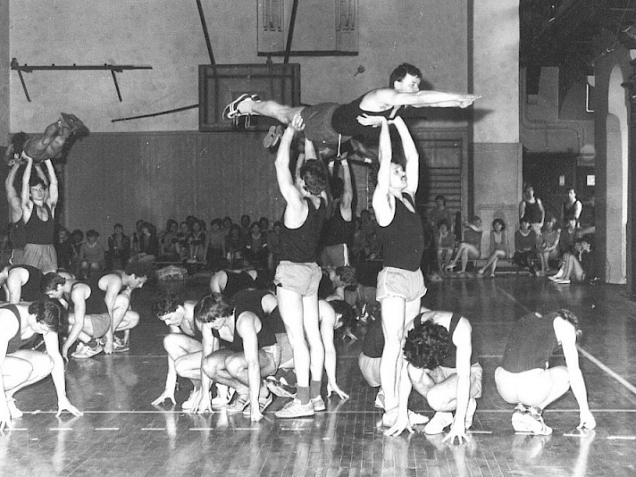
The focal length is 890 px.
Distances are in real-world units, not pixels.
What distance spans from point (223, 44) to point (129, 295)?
9511mm

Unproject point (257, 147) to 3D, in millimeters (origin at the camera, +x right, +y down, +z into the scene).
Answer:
(-1116, -1678, 16428)

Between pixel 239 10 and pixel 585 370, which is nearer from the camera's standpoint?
pixel 585 370

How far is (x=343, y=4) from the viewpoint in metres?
15.9

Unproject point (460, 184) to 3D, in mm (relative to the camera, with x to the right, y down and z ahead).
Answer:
(2587, -981, 16052)

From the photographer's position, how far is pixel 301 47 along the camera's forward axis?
16.3 meters

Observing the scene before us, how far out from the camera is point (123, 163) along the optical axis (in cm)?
1652

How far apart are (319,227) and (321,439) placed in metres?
1.37

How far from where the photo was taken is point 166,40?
54.0 feet

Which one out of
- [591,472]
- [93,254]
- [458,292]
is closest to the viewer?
[591,472]

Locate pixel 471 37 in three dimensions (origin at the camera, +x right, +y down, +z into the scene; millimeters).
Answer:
(2759, -3612, 15916)

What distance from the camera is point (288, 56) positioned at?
15003 mm

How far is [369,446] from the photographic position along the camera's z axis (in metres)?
4.64

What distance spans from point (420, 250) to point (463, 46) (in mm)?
11910

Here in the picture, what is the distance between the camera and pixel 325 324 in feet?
19.3

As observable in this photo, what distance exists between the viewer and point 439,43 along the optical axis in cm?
1623

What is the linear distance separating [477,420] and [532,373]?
23.3 inches

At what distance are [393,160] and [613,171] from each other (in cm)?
867

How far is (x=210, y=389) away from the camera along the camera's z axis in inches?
216

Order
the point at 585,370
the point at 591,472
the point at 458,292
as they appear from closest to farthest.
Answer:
1. the point at 591,472
2. the point at 585,370
3. the point at 458,292

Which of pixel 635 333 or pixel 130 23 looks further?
pixel 130 23

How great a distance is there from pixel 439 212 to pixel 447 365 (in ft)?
33.9
